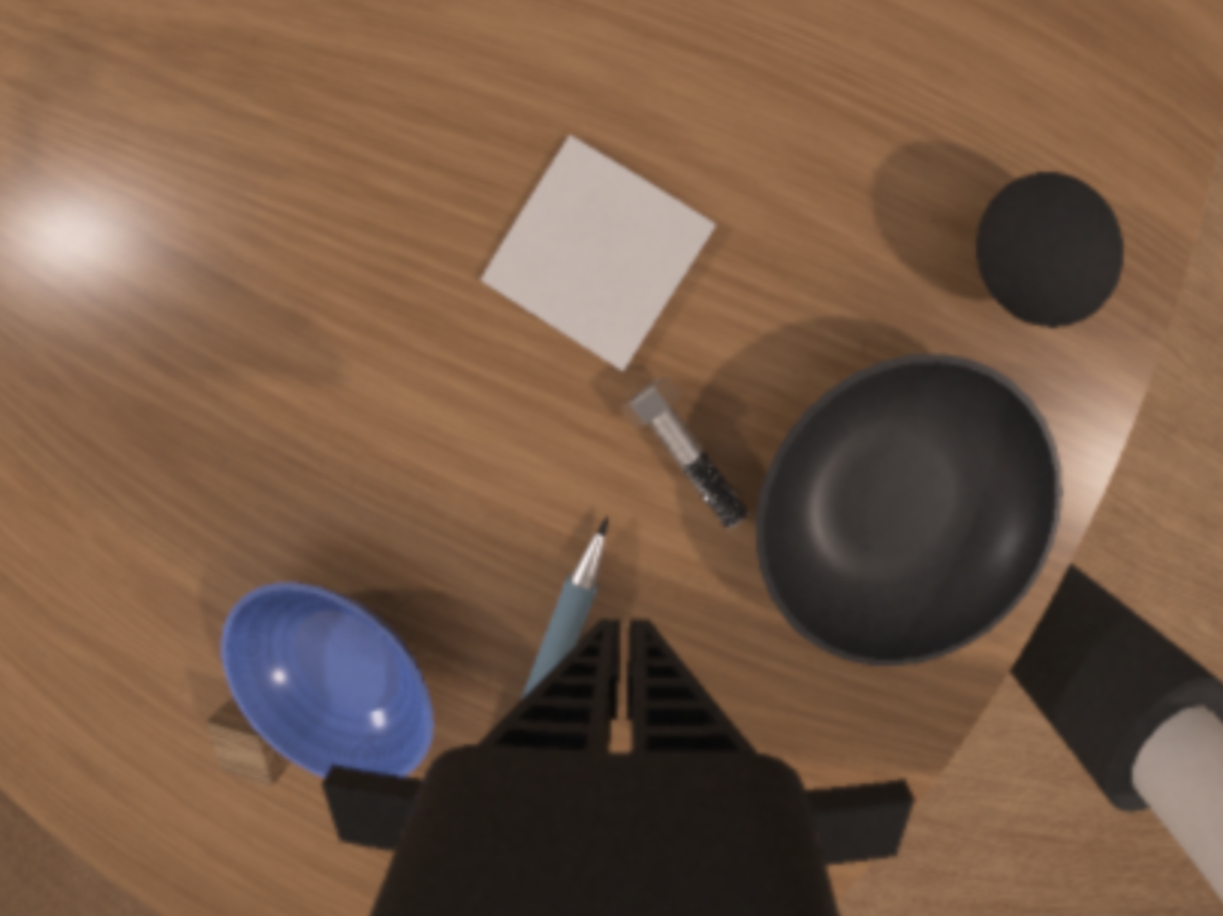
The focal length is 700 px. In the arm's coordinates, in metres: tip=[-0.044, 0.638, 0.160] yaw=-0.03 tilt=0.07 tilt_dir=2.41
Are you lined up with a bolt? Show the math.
Bolt: pixel (685, 447)
Going straight down, the gripper lands at: (650, 481)
Gap right in the image: about 0.012 m
Gap up in the image: about 0.018 m
Image right, in the arm's axes = (cos(yaw), sin(yaw)) = (cos(-0.03), sin(-0.03)) = (1.000, -0.030)
Image up, in the arm's axes = (-sin(yaw), cos(yaw)) = (0.030, 1.000)
Move = gap right * image right + gap up * image up = 0.012 * (1.000, -0.030) + 0.018 * (0.030, 1.000) = (0.013, 0.018) m
New position = tip + move = (-0.044, 0.638) + (0.013, 0.018) = (-0.031, 0.656) m
Length of the move = sqrt(0.013^2 + 0.018^2) = 0.022 m
Lined up (within 0.02 m)? 0.022 >= 0.02, so no
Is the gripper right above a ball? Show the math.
Ball: pixel (1049, 248)
Going straight down, the gripper lands at: (650, 481)
Gap right in the image: about 0.132 m
Gap up in the image: about 0.095 m
Image right, in the arm's axes = (cos(yaw), sin(yaw)) = (cos(-0.03), sin(-0.03)) = (1.000, -0.030)
Image up, in the arm's axes = (-sin(yaw), cos(yaw)) = (0.030, 1.000)
Move = gap right * image right + gap up * image up = 0.132 * (1.000, -0.030) + 0.095 * (0.030, 1.000) = (0.135, 0.091) m
New position = tip + move = (-0.044, 0.638) + (0.135, 0.091) = (0.091, 0.729) m
Length of the move = sqrt(0.135^2 + 0.091^2) = 0.163 m
Lined up (within 0.02 m)? 0.163 >= 0.02, so no
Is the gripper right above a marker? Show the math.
Marker: pixel (570, 610)
Going straight down, the gripper lands at: (650, 481)
Gap right in the image: about -0.030 m
Gap up in the image: about -0.051 m
Image right, in the arm's axes = (cos(yaw), sin(yaw)) = (cos(-0.03), sin(-0.03)) = (1.000, -0.030)
Image up, in the arm's axes = (-sin(yaw), cos(yaw)) = (0.030, 1.000)
Move = gap right * image right + gap up * image up = -0.030 * (1.000, -0.030) + (-0.051) * (0.030, 1.000) = (-0.032, -0.050) m
New position = tip + move = (-0.044, 0.638) + (-0.032, -0.050) = (-0.076, 0.588) m
Length of the move = sqrt((-0.032)^2 + (-0.050)^2) = 0.059 m
Lined up (within 0.02 m)? 0.059 >= 0.02, so no
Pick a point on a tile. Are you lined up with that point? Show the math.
Tile: pixel (597, 251)
Going straight down, the gripper lands at: (650, 481)
Gap right in the image: about -0.022 m
Gap up in the image: about 0.089 m
Image right, in the arm's axes = (cos(yaw), sin(yaw)) = (cos(-0.03), sin(-0.03)) = (1.000, -0.030)
Image up, in the arm's axes = (-sin(yaw), cos(yaw)) = (0.030, 1.000)
Move = gap right * image right + gap up * image up = -0.022 * (1.000, -0.030) + 0.089 * (0.030, 1.000) = (-0.019, 0.090) m
New position = tip + move = (-0.044, 0.638) + (-0.019, 0.090) = (-0.063, 0.728) m
Length of the move = sqrt((-0.019)^2 + 0.090^2) = 0.092 m
Lined up (within 0.02 m)? 0.092 >= 0.02, so no
